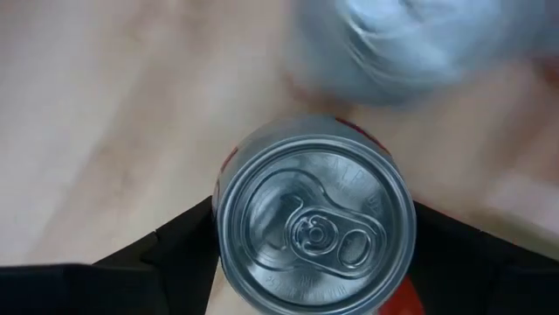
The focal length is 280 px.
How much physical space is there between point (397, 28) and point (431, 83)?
0.045 m

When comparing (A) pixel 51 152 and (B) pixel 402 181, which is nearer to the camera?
(B) pixel 402 181

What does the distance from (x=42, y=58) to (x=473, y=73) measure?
0.929 ft

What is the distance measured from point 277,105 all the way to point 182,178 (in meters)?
0.080

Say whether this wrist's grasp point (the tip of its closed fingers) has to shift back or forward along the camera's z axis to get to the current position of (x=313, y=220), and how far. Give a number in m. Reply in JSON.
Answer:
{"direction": "back", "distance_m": 0.028}

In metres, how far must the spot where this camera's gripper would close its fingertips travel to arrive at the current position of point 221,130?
0.101

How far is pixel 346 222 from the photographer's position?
82 mm

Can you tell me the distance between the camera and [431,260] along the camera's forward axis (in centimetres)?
8.1

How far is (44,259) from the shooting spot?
0.189 metres

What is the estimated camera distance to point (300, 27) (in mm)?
182

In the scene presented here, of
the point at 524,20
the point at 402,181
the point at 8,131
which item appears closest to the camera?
the point at 402,181

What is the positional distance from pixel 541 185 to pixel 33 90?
362 mm

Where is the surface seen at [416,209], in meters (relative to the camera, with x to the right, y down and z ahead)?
(0.044, 0.016, 0.092)

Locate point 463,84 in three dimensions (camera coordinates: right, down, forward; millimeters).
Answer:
(128, -54, 198)

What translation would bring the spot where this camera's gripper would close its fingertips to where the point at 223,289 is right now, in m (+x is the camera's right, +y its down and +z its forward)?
(-0.053, 0.074, 0.095)

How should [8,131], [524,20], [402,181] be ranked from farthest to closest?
1. [524,20]
2. [8,131]
3. [402,181]

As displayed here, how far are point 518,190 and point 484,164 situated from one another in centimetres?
3.7

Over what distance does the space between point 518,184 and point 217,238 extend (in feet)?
0.783

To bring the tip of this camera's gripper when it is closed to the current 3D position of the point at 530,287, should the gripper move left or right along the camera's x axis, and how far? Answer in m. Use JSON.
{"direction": "right", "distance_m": 0.036}

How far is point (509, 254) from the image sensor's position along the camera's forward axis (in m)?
0.062

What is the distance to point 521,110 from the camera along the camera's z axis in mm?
205

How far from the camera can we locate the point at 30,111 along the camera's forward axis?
17.5 centimetres

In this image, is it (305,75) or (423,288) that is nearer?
(423,288)

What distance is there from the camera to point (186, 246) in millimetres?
72

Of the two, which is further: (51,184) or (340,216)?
(51,184)

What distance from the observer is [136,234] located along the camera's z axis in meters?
0.193

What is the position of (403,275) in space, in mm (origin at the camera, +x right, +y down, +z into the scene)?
(36, 34, 84)
